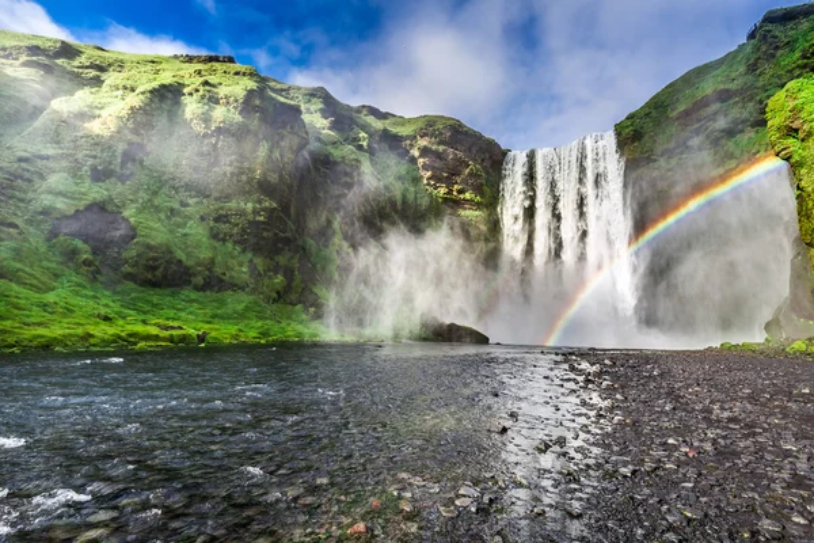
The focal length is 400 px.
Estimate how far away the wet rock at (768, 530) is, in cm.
585.2
